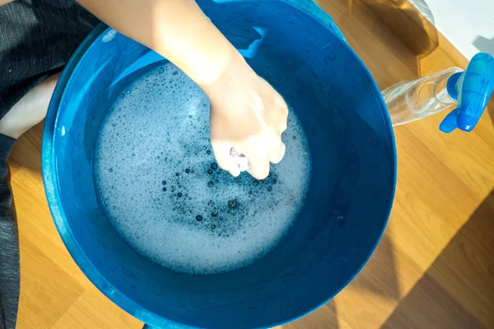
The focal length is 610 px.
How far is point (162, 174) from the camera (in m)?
0.778
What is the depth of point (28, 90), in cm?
74.8
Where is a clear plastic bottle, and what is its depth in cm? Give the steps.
Location: (419, 97)
Opposite edges: (388, 110), (462, 71)
Span in the image = √((462 − 388)² + (110 − 71)²) = 84 px
Real span ≈ 10.5 cm
Depth = focal length × real span ÷ span in the image = 610 × 10.5 ÷ 84 = 76.2 cm
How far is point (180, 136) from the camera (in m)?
0.787
